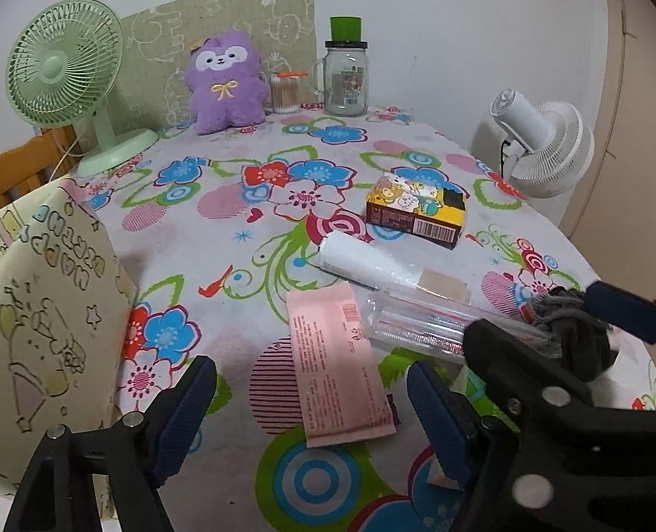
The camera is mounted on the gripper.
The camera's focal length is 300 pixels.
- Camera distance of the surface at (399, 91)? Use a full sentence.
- Relative to the camera, the surface at (399, 91) sits at a depth of 59.3 centimeters.
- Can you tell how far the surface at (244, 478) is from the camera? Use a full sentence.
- The camera's distance to the surface at (244, 478) comes out to 10.0 centimeters.
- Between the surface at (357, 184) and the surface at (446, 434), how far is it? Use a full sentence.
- The straight-line distance between the surface at (446, 434) and the surface at (357, 184) is 24.4 centimeters.
